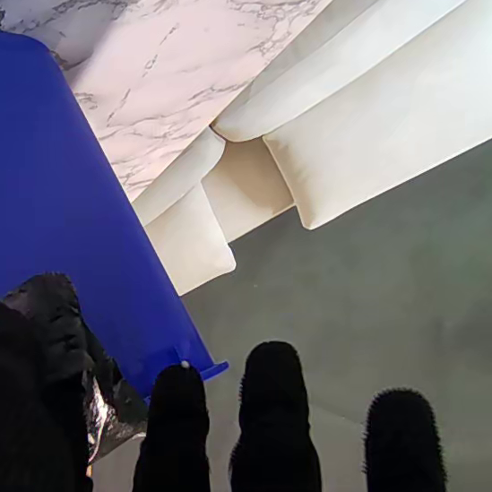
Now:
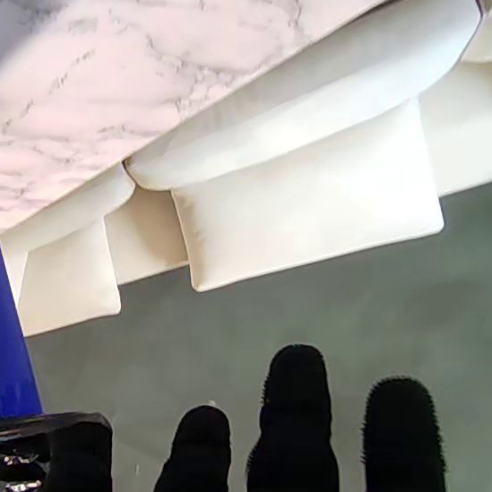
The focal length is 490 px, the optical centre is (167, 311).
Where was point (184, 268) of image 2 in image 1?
[291, 210]
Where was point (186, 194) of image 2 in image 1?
[279, 137]
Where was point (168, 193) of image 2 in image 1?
[259, 140]
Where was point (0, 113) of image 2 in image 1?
[103, 108]
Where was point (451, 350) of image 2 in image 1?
out of view
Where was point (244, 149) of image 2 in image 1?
[330, 73]
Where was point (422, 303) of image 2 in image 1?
out of view
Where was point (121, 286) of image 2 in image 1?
[232, 243]
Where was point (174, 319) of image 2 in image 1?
[292, 262]
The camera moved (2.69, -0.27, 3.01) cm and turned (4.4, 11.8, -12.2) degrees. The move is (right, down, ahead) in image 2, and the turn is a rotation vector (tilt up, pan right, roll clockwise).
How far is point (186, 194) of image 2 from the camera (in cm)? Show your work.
Match in image 1: (279, 137)
Lens distortion: small
Without the rotation = (279, 137) rotated by (-4.4, -11.8, 12.2) degrees = (204, 198)
Shift in x = 204 − 186 = 18 px
Pixels from centre = 204 − 167 = 37 px
Depth = (focal length × move right − pixels from centre × move ahead) / shift = (490 × 2.69 − 37 × 3.01) / 18 = (1318.1 − 111.37) / 18 = 1206.73 / 18 = 67.0 cm
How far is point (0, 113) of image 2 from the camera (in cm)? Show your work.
Match in image 1: (103, 108)
Lens distortion: small
Without the rotation = (103, 108) rotated by (-4.4, -11.8, 12.2) degrees = (42, 124)
Shift in x = 42 − 0 = 42 px
Pixels from centre = 42 − 167 = -125 px
Depth = (focal length × move right − pixels from centre × move ahead) / shift = (490 × 2.69 − (-125) × 3.01) / 42 = (1318.1 − (-376.25)) / 42 = 1694.35 / 42 = 40.3 cm
